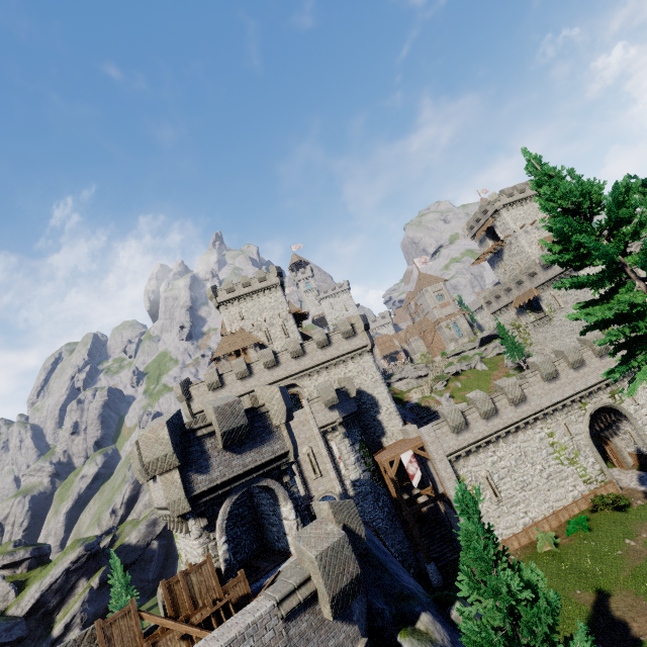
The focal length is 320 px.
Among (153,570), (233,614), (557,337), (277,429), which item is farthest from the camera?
(153,570)

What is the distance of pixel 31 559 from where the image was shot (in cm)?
5341

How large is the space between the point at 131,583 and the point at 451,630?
68.4 metres

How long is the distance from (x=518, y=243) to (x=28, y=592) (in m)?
93.5

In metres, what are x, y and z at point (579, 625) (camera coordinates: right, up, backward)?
(5.93, -6.98, -7.48)

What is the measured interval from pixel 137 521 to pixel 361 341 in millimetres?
62721

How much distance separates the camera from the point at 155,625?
1100 cm

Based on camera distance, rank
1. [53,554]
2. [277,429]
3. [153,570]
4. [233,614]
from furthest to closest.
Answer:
1. [53,554]
2. [153,570]
3. [277,429]
4. [233,614]

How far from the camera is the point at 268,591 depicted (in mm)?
9922

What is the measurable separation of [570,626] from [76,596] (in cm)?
6456

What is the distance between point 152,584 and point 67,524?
35081 millimetres

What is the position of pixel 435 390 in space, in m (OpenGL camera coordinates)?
(21.20, -12.76, -61.41)

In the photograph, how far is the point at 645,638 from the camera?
15367 mm

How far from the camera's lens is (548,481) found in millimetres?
27203

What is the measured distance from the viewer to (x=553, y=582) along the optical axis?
67.5 feet

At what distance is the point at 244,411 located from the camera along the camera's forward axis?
14.9m

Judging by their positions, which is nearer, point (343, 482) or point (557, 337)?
point (343, 482)

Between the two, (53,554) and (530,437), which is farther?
(53,554)

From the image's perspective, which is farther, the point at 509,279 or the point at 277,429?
the point at 509,279

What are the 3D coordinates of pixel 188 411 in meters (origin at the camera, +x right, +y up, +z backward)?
(-13.45, -8.82, -32.25)

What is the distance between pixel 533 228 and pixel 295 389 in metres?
51.3

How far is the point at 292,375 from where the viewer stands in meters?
34.2

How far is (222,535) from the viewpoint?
13094mm
